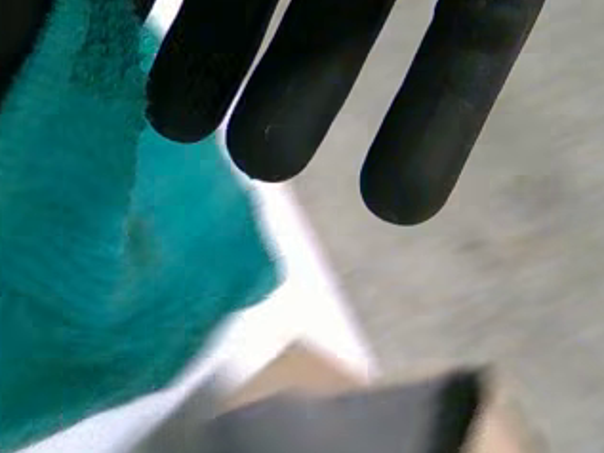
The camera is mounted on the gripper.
The camera is separated from pixel <553, 153> by 21.1 inches.
The straight-line distance between pixel <593, 52> and pixel <553, 153> is 2.7 inches.
Relative to the camera, pixel <366, 334> sits at a depth of 23.3 inches.
Pixel <462, 225> appears at a camera distance of 22.0 inches.
